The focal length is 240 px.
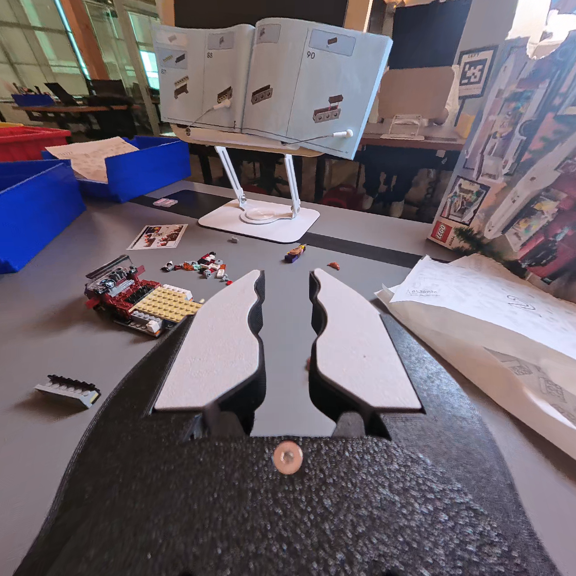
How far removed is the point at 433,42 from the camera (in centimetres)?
109.6

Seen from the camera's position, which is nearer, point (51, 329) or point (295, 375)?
point (295, 375)

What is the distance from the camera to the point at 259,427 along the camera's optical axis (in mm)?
198

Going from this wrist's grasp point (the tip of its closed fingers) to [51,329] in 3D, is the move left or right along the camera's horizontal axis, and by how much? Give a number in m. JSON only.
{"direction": "left", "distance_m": 0.274}

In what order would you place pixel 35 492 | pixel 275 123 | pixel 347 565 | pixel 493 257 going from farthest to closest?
pixel 493 257 → pixel 275 123 → pixel 35 492 → pixel 347 565

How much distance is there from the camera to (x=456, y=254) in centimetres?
40.6

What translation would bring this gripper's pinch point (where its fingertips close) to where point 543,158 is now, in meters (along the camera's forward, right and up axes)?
(0.140, 0.300, 0.144)

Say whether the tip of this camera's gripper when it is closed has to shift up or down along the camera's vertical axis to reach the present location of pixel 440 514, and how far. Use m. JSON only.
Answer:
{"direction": "down", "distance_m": 0.048}

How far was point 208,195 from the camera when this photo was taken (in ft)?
2.084

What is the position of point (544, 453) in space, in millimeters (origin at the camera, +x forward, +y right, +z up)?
(182, 193, -124)

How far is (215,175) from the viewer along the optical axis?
3482mm

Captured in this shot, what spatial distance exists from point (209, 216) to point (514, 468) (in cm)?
55.9

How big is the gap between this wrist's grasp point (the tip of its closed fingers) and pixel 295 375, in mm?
129

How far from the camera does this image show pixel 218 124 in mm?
392

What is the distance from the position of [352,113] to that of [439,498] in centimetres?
38.1

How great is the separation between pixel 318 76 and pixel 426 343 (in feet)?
1.147

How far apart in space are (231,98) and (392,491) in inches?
18.57

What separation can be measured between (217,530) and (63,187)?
0.668 meters

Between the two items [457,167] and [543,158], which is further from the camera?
[457,167]

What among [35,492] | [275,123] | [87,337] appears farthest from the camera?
[275,123]

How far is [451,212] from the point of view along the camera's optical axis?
39.2 cm

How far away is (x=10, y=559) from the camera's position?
0.467ft

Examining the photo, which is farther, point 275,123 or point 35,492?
point 275,123

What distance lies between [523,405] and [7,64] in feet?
23.968

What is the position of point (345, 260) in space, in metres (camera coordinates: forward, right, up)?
(0.392, 0.093, 0.044)

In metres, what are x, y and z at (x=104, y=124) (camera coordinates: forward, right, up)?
(2.849, -2.163, 1.933)

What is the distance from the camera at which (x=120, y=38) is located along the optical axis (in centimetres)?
439.7
